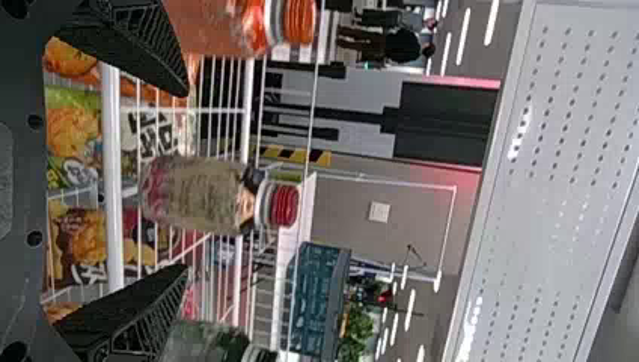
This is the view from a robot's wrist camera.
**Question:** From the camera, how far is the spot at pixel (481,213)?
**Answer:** 0.44m from the camera.

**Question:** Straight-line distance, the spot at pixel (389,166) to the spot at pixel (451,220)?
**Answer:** 0.52m or so.

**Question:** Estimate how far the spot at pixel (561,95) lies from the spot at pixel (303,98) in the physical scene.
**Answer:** Just about 1.91m.

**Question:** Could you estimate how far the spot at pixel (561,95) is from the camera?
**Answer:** 0.40m from the camera.

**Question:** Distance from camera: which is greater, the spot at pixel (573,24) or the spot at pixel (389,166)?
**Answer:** The spot at pixel (389,166) lies farther out.

